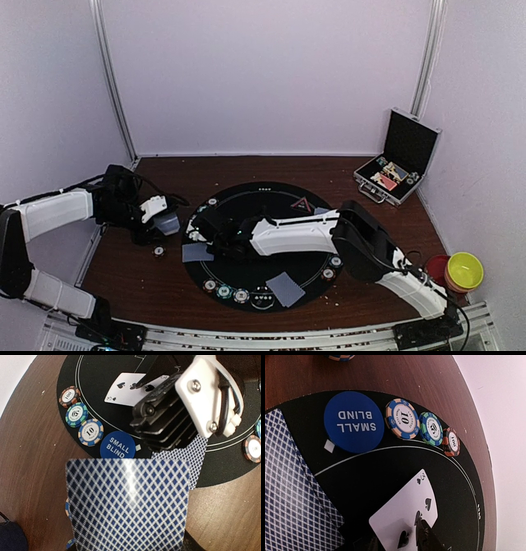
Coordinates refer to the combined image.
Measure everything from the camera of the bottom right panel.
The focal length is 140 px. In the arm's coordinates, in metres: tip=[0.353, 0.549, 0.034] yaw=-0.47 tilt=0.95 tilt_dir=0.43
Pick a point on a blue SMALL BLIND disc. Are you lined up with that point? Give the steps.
Blue SMALL BLIND disc: at (354, 422)
Where the gripper would land if lowered vertically: (397, 525)
Gap right in the picture ≈ -0.036 m
Gap up in the picture ≈ 0.074 m
Picture right, in the arm's axes = (cos(yaw), sin(yaw)) = (cos(-0.47), sin(-0.47)) = (0.892, -0.453)
Picture up, in the arm's axes = (-sin(yaw), cos(yaw)) = (0.453, 0.892)
Move = gap right * picture right + gap up * picture up = -0.036 * (0.892, -0.453) + 0.074 * (0.453, 0.892) = (0.001, 0.082) m
Target = tip + move = (0.353, 0.549) + (0.001, 0.082) = (0.354, 0.631) m
Distance to move = sqrt(0.001^2 + 0.082^2) = 0.082 m
Lined up (within 0.02 m)? 0.082 >= 0.02, so no
